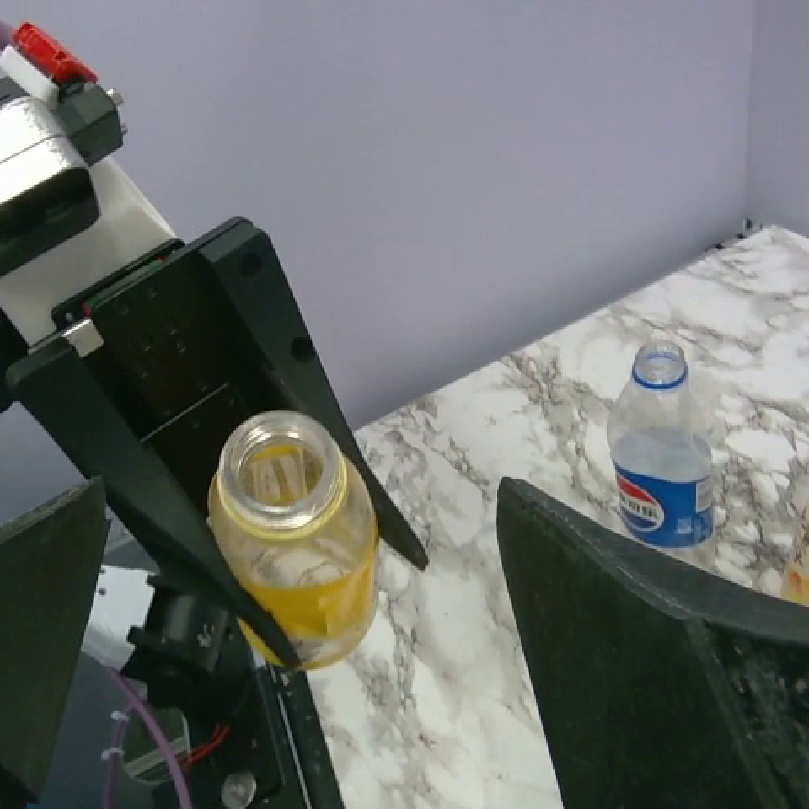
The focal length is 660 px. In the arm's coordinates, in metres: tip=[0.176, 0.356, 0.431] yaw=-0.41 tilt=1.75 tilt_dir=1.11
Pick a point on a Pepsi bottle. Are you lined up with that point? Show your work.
Pepsi bottle: pixel (659, 445)
Spot straight below the gripper: below the picture
Gap right in the picture ~ 0.150 m
Gap up in the picture ~ 0.209 m
Picture right, in the arm's axes = (cos(yaw), sin(yaw)) = (cos(-0.41), sin(-0.41)) = (0.917, -0.399)
Picture up, in the arm's axes = (-sin(yaw), cos(yaw)) = (0.399, 0.917)
Move = gap right * picture right + gap up * picture up = 0.150 * (0.917, -0.399) + 0.209 * (0.399, 0.917) = (0.221, 0.132) m
Goal = tip + move = (0.176, 0.356) + (0.221, 0.132) = (0.397, 0.488) m
Length of the move = sqrt(0.221**2 + 0.132**2) = 0.257 m
Lined up (within 0.02 m)? 0.257 >= 0.02, so no
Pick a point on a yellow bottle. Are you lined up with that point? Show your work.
Yellow bottle: pixel (289, 501)
Spot straight below the gripper: below the picture
Gap right in the picture ~ -0.009 m
Gap up in the picture ~ 0.017 m
Picture right, in the arm's axes = (cos(yaw), sin(yaw)) = (cos(-0.41), sin(-0.41)) = (0.917, -0.399)
Picture up, in the arm's axes = (-sin(yaw), cos(yaw)) = (0.399, 0.917)
Move = gap right * picture right + gap up * picture up = -0.009 * (0.917, -0.399) + 0.017 * (0.399, 0.917) = (-0.001, 0.019) m
Goal = tip + move = (0.176, 0.356) + (-0.001, 0.019) = (0.175, 0.375) m
Length of the move = sqrt((-0.001)**2 + 0.019**2) = 0.019 m
Lined up (within 0.02 m)? 0.019 < 0.02, so yes
